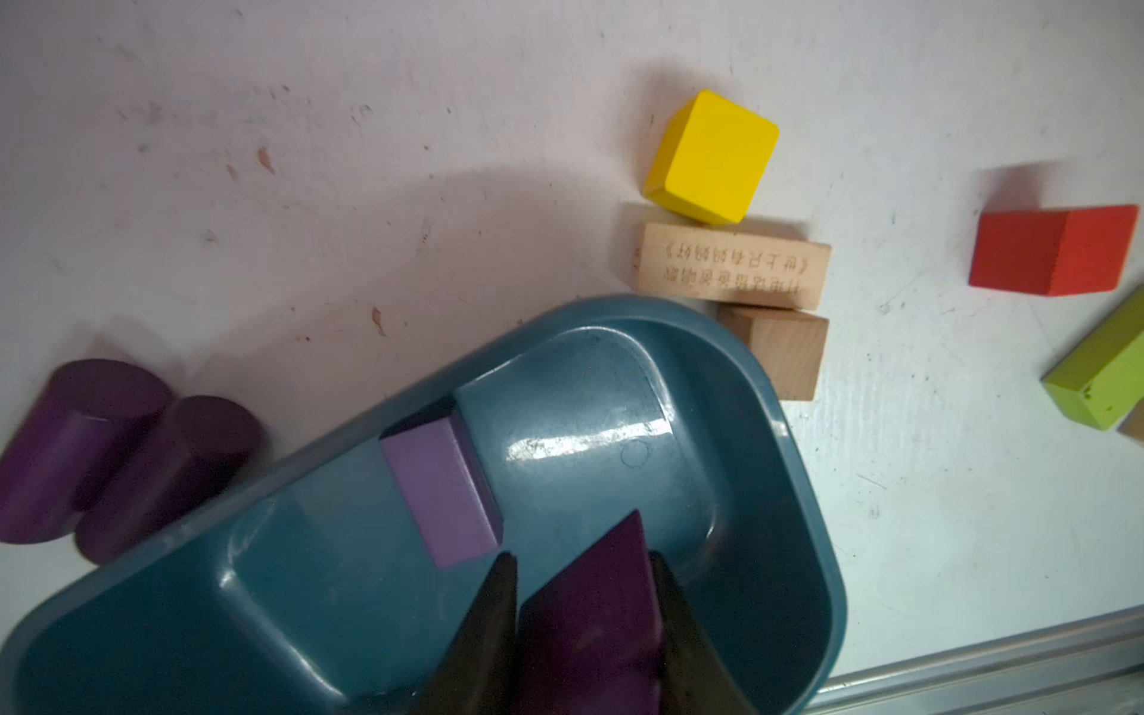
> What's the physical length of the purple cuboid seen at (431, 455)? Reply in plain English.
I'd say 6.0 centimeters.
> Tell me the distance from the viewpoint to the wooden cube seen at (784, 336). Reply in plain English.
14.4 centimeters, roughly.
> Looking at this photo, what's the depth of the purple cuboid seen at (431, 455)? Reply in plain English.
15.7 centimeters.
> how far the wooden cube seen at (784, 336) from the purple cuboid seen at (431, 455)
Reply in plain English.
That's roughly 13.9 centimeters.
